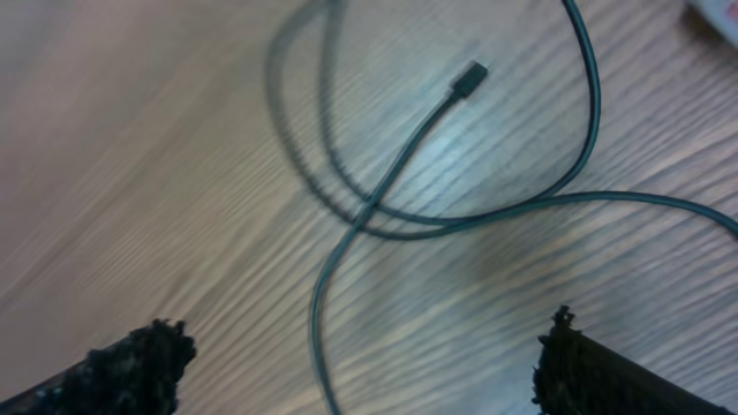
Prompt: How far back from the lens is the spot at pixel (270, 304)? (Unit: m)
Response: 0.262 m

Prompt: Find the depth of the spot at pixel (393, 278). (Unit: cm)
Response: 23.7 cm

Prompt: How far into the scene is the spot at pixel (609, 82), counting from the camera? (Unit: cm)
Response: 20.1 cm

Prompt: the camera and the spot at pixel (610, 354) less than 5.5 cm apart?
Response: no

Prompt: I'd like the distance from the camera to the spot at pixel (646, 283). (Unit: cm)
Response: 19.9 cm

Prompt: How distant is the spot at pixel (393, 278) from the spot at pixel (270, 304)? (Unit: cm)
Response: 9.1 cm

